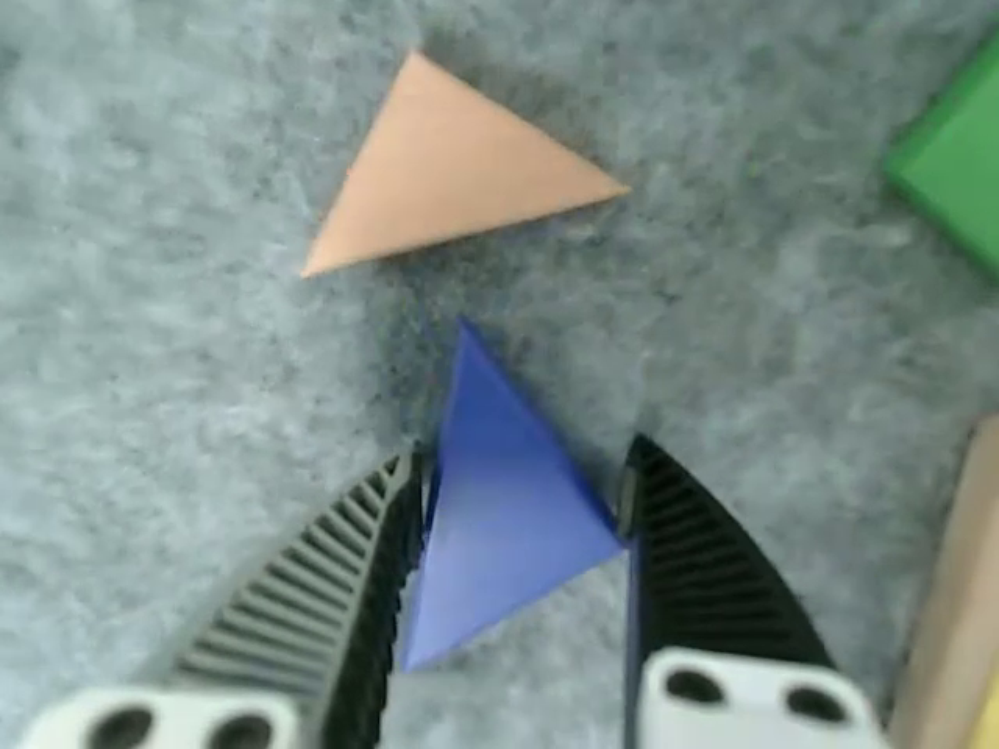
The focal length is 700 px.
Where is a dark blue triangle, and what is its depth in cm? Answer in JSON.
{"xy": [500, 517], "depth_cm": 11.6}
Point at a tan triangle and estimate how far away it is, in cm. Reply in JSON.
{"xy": [455, 173], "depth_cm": 10.0}
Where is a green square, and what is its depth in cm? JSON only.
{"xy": [956, 156], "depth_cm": 9.9}
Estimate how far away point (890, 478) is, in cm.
12.6
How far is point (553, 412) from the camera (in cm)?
12.0
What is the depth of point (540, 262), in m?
0.11
